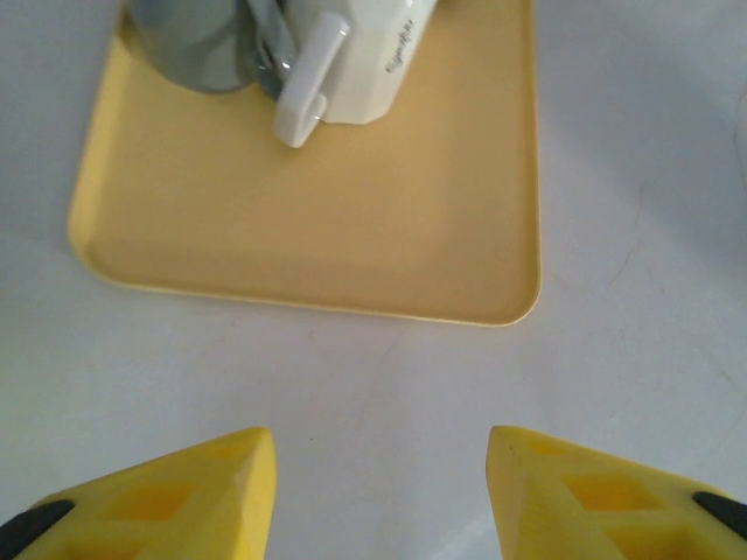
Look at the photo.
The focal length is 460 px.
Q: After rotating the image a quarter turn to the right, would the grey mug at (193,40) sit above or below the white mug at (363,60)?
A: Above.
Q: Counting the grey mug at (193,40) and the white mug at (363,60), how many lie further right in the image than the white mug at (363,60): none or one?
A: None.
